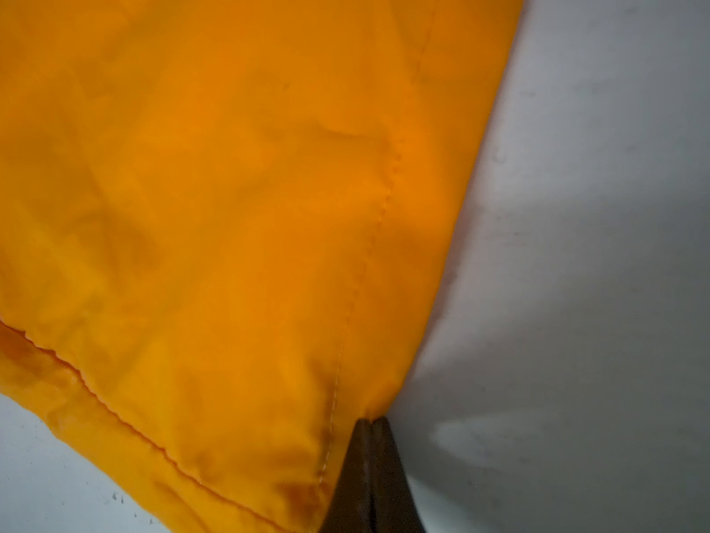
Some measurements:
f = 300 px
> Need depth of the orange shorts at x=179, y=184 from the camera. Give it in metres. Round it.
about 0.11 metres
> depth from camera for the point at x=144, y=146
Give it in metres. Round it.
about 0.12 metres
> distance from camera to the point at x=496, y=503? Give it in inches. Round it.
about 3 inches
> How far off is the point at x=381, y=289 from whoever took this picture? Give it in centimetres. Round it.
about 9 centimetres
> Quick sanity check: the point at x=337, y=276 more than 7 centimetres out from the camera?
yes
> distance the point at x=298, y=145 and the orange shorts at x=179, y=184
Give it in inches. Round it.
about 2 inches
